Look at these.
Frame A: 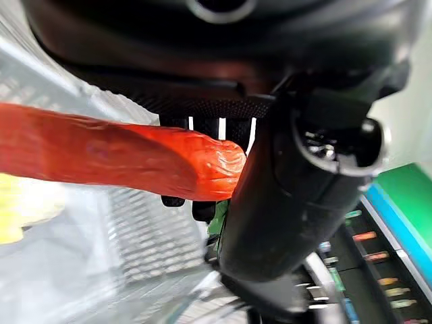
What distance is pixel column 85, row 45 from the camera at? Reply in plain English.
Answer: The camera is 4.7cm from pixel column 85, row 45.
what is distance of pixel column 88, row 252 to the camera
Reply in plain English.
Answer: It's about 33.2cm away.
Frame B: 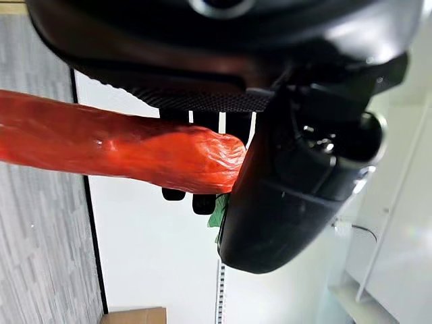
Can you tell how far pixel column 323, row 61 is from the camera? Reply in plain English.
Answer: About 4.6cm.
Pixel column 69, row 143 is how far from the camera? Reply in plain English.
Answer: Looks like 8.2cm.
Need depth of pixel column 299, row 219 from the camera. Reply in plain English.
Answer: 6.8cm, roughly.
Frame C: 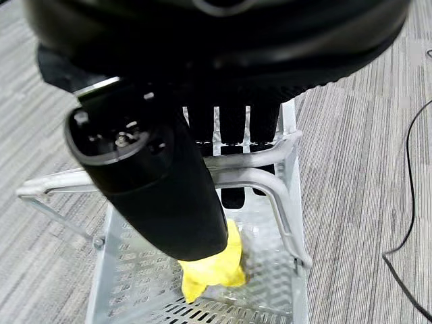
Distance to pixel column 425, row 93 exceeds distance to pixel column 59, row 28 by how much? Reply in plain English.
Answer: 73.6cm farther.
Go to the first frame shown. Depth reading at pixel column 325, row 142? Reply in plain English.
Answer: Looks like 5.6cm.
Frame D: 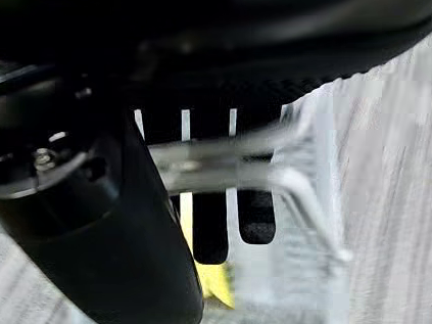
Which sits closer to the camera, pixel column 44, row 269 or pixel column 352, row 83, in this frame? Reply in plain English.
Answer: Closer: pixel column 44, row 269
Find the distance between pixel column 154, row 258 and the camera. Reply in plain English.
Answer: I'd say 6.2cm.
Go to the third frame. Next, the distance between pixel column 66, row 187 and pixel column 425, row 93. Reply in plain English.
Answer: Looks like 116.6cm.
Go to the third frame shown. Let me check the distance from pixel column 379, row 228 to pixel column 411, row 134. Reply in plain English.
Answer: 38.9cm
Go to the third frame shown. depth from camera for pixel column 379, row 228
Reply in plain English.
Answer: Around 56.7cm.
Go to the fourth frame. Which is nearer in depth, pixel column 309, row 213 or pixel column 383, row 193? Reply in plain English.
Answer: Pixel column 309, row 213 is closer to the camera.
